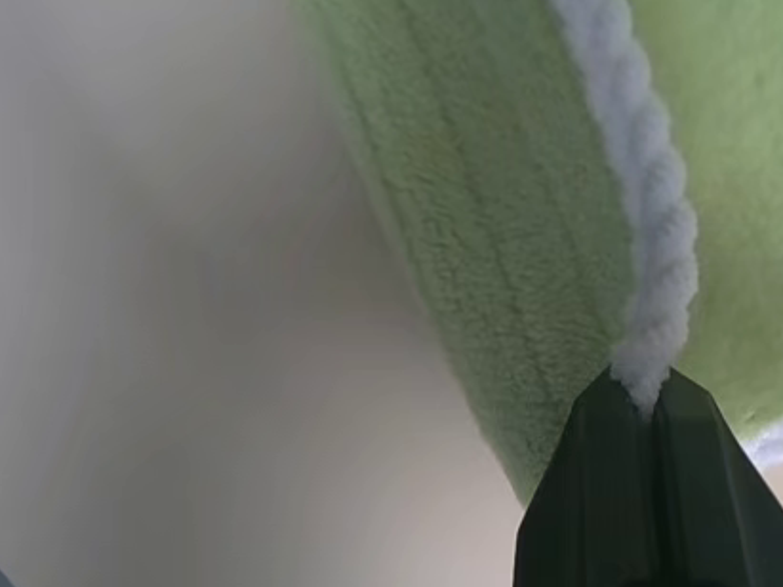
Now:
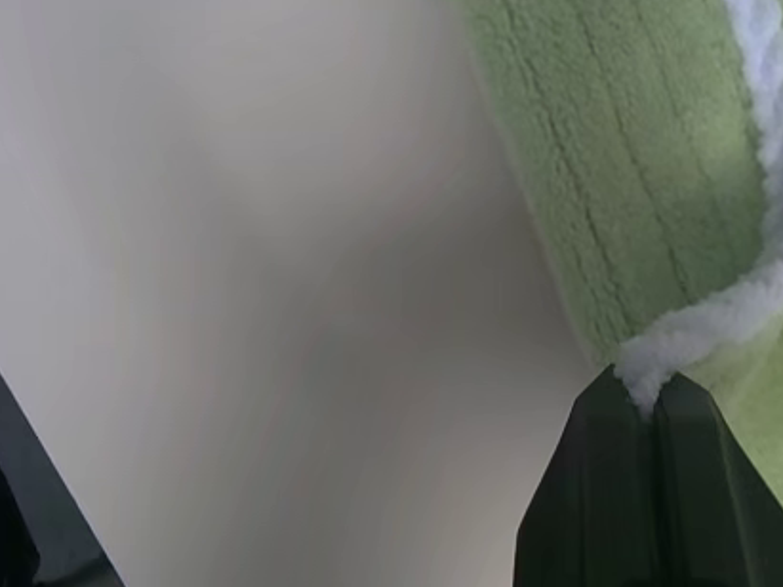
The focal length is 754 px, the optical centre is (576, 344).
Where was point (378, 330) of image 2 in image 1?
[179, 194]
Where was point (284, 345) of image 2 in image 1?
[76, 218]
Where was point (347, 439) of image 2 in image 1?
[163, 316]
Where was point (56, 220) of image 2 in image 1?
out of view
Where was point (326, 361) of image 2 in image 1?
[126, 232]
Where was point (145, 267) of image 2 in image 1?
out of view
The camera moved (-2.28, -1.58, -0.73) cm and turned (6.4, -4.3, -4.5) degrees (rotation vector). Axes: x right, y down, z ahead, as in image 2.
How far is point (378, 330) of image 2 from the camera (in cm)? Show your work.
Match in image 1: (179, 194)
Lens distortion: small
With the camera's turn undone = (179, 194) rotated by (-6.4, 4.3, 4.5) degrees = (264, 257)
Parallax in x = 264 - 378 = -114 px
Pixels from centre = 264 - 576 = -312 px
Depth = (focal length * move right - pixels from centre * move ahead) / parallax = (754 * (-2.28) - (-312) * (-0.73)) / (-114) = (-1719.12 - 227.76) / (-114) = -1946.88 / (-114) = 17.1 cm
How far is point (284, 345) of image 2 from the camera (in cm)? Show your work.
Match in image 1: (76, 218)
Lens distortion: small
With the camera's turn undone = (76, 218) rotated by (-6.4, 4.3, 4.5) degrees = (168, 273)
Parallax in x = 168 - 284 = -116 px
Pixels from centre = 168 - 576 = -408 px
Depth = (focal length * move right - pixels from centre * move ahead) / parallax = (754 * (-2.28) - (-408) * (-0.73)) / (-116) = (-1719.12 - 297.84) / (-116) = -2016.96 / (-116) = 17.4 cm
